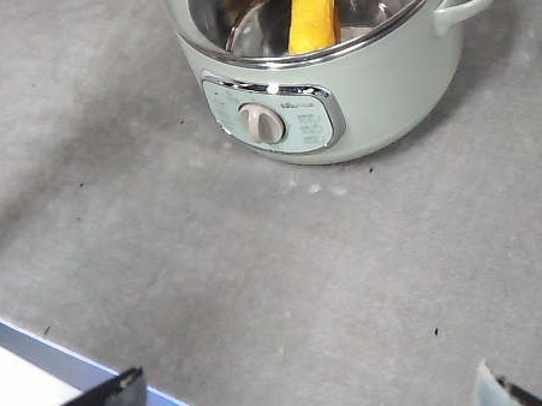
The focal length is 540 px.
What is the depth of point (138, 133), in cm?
56.8
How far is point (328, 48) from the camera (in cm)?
38.0
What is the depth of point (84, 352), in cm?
47.2
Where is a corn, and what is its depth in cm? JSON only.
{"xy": [313, 18], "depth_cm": 47.1}
